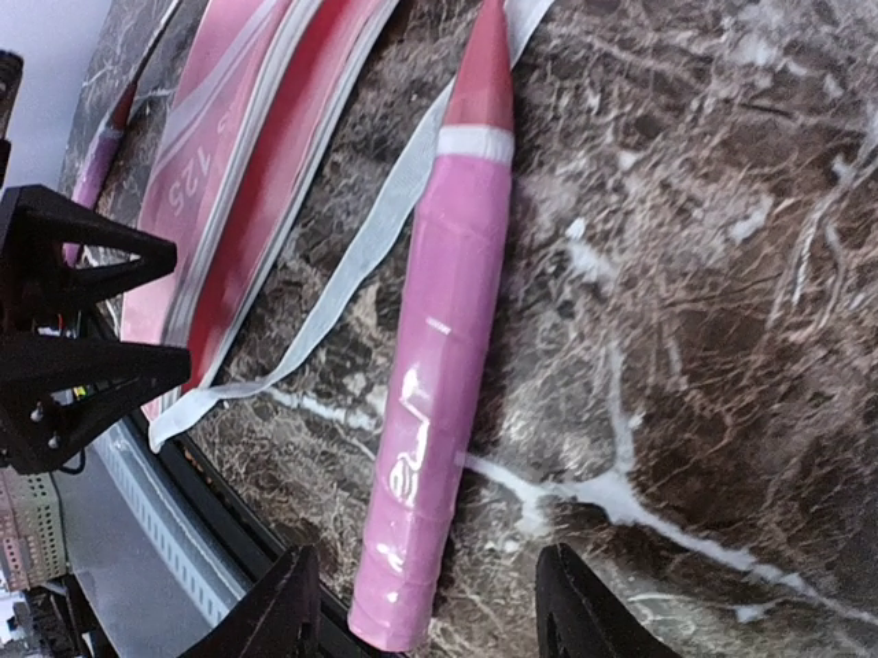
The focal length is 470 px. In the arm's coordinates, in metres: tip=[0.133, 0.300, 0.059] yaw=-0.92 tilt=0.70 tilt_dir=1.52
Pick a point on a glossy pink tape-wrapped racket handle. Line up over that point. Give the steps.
Glossy pink tape-wrapped racket handle: at (461, 218)
Where the gripper would land: (519, 496)
Gap right in the image ≈ -0.009 m
Gap up in the image ≈ 0.081 m
Image right, in the arm's axes = (cos(yaw), sin(yaw)) = (cos(-0.92), sin(-0.92)) = (0.606, -0.796)
Image up, in the arm's axes = (-sin(yaw), cos(yaw)) = (0.796, 0.606)
Move = gap right · image right + gap up · image up = -0.009 · (0.606, -0.796) + 0.081 · (0.796, 0.606) = (0.059, 0.056) m
Target = tip + move = (0.133, 0.300) + (0.059, 0.056) = (0.192, 0.356) m
Distance to move = √(0.059² + 0.056²) = 0.081 m
Lined up before moving (within 0.02 m)? 0.081 ≥ 0.02, so no
